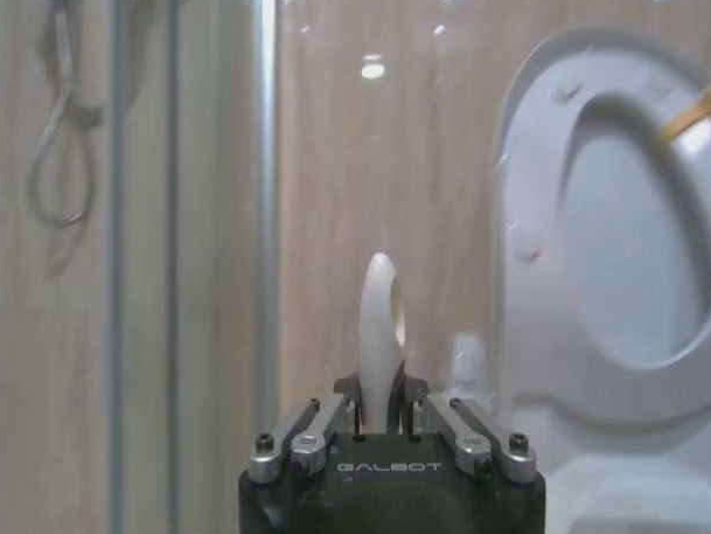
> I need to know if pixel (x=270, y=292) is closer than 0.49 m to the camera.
no
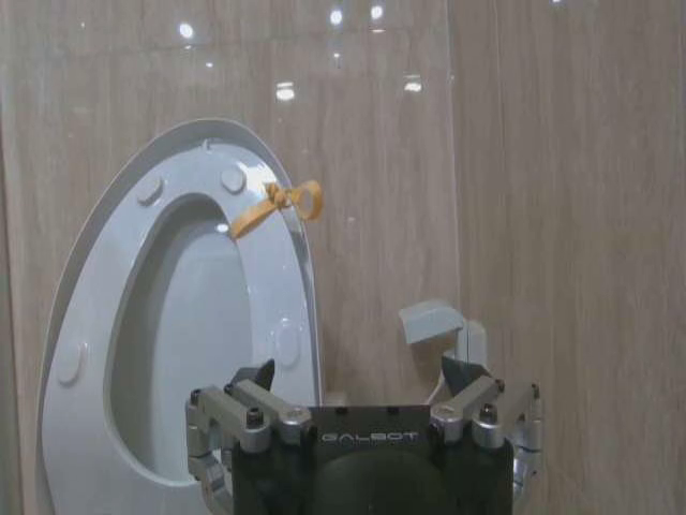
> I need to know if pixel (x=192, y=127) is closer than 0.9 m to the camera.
yes
